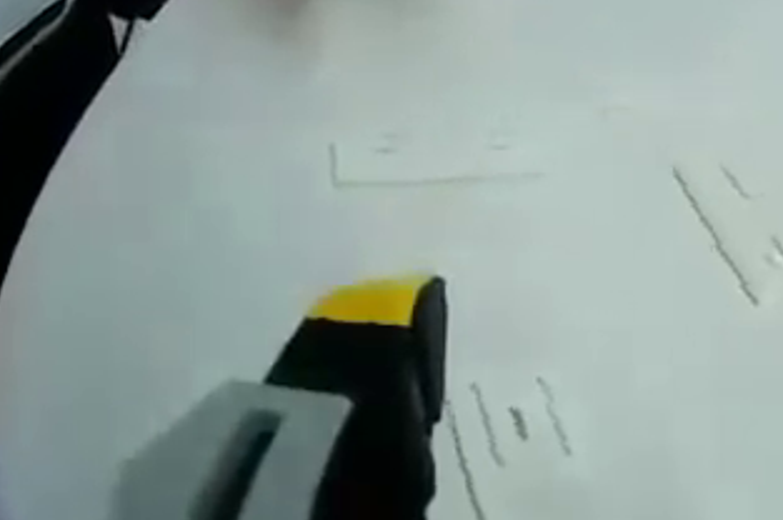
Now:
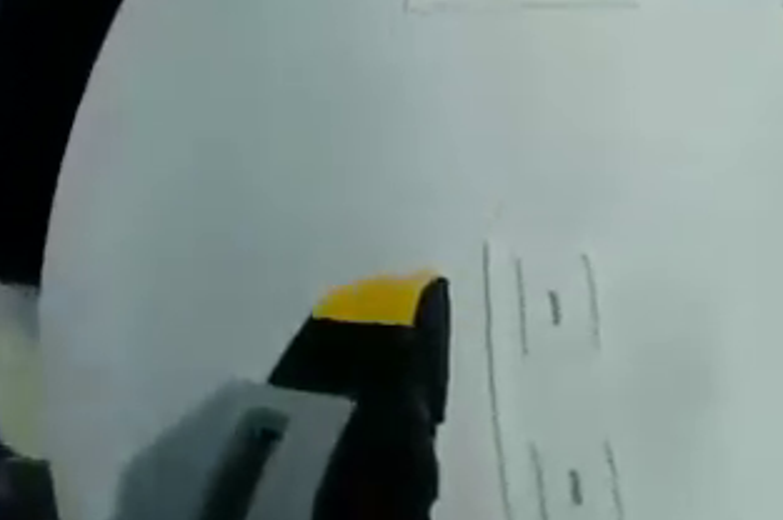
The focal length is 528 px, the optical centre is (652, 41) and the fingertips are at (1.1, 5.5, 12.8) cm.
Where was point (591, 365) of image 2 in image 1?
[568, 471]
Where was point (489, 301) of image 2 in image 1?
[455, 424]
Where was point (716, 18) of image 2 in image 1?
[613, 181]
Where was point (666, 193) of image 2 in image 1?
[599, 320]
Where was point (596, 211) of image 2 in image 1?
[542, 342]
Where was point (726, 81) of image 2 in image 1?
[630, 228]
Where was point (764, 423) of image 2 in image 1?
[751, 497]
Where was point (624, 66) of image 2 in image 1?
[540, 225]
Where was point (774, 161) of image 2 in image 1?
[685, 282]
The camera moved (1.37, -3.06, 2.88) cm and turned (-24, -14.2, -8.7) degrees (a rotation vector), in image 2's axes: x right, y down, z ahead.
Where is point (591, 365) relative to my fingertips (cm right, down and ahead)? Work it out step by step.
Same point in image 1: (568, 471)
Lens distortion: too large to triangulate
Estimated depth ~ 13.8 cm
Right of the camera ~ -1.9 cm
Down from the camera ~ 9.9 cm
From the fingertips = (right, down, depth) - fingertips = (-1.9, 9.9, 13.8) - (1.1, 5.5, 12.8) = (-3.0, 4.4, 1.0) cm
Is that point where the fingertips would close? no
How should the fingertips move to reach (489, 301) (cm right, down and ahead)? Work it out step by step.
Same point in image 1: (455, 424)
Lens distortion: too large to triangulate
Estimated depth ~ 14.2 cm
Right of the camera ~ -5.0 cm
Down from the camera ~ 8.0 cm
From the fingertips = (right, down, depth) - fingertips = (-5.0, 8.0, 14.2) - (1.1, 5.5, 12.8) = (-6.1, 2.5, 1.4) cm
Is that point where the fingertips would close? no
